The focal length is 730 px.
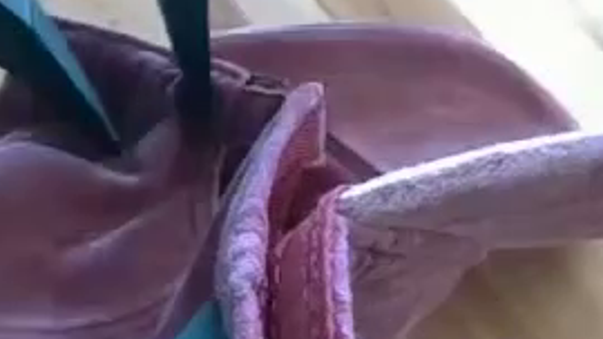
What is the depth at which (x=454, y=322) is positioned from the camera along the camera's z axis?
210mm

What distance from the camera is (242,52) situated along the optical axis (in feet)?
0.792

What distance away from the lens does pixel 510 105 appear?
23.5cm

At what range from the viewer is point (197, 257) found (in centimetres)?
19.5

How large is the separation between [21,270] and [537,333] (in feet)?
0.472

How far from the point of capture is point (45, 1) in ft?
0.939

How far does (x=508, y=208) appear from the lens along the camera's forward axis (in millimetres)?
126

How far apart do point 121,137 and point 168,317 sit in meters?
0.065

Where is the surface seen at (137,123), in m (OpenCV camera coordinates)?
(-0.052, -0.014, 0.226)

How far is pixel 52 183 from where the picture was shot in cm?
20.6

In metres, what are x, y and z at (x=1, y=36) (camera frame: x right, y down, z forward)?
(-0.080, -0.035, 0.184)

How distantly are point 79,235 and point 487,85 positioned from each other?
0.133 meters

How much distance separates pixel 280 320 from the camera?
95 mm

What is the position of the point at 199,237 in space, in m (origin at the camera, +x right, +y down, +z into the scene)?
(-0.029, 0.019, 0.202)

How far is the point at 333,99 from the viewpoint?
0.236 meters
